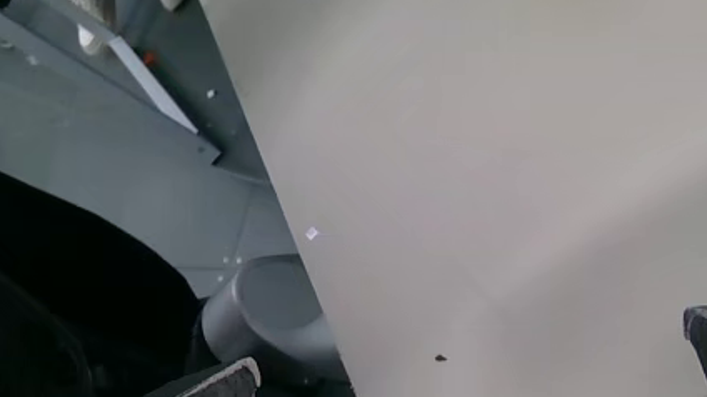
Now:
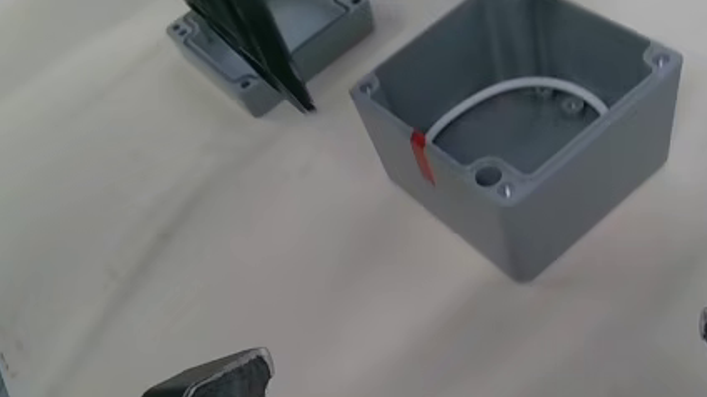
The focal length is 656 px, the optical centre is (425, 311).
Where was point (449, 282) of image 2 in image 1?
[646, 2]
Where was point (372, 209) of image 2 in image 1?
out of view
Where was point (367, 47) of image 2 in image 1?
out of view
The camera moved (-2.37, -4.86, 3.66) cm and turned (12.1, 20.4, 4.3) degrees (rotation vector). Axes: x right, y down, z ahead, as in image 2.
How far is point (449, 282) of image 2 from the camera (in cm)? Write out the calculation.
Match in image 1: (646, 2)
Lens distortion: small
With the camera's turn undone = (646, 2) rotated by (-12.1, -20.4, -4.3) degrees = (381, 163)
Parallax in y = 163 - 282 = -119 px
Pixels from centre = 163 - 311 = -148 px
Depth = (focal length * move down - pixels from centre * move ahead) / parallax = (656 * (-4.86) - (-148) * 3.66) / (-119) = (-3188.16 - (-541.68)) / (-119) = -2646.48 / (-119) = 22.2 cm
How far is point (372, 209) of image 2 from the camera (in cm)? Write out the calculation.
Match in image 1: out of view, so can't triangulate
Depth: about 23.9 cm
